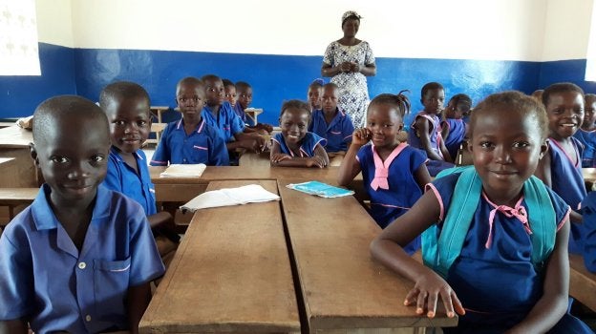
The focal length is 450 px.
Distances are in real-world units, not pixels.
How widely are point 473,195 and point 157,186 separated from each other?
1424mm

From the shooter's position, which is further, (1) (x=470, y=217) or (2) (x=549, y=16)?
(2) (x=549, y=16)

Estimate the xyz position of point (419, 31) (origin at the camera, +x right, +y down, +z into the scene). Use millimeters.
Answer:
(2005, -2225, 7395)

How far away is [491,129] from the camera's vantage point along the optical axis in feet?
3.77

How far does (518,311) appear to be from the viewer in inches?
46.5

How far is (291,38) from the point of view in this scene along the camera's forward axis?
7215 millimetres

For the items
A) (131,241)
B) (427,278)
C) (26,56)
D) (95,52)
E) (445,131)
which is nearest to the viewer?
(427,278)

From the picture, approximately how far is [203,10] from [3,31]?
3073 millimetres

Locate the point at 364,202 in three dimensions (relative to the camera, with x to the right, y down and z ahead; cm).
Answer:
(38, 21, 258)

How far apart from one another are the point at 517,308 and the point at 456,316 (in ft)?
1.25

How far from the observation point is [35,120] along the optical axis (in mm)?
1076

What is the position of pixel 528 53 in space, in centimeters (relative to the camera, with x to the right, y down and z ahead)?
(394, -193, 768)

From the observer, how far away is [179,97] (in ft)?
9.60

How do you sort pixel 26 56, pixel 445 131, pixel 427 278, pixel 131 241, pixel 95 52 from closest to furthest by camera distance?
pixel 427 278 < pixel 131 241 < pixel 445 131 < pixel 26 56 < pixel 95 52

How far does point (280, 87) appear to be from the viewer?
24.2ft

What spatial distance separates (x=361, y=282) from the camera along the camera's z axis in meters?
1.02

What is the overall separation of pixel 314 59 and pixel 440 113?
3.14m

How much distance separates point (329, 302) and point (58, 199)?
71cm

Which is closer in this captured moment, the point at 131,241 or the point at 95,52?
the point at 131,241

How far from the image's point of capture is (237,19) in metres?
7.08

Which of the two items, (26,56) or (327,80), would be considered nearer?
(26,56)

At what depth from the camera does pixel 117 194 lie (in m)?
1.19

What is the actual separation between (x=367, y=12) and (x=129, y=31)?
3.77 m
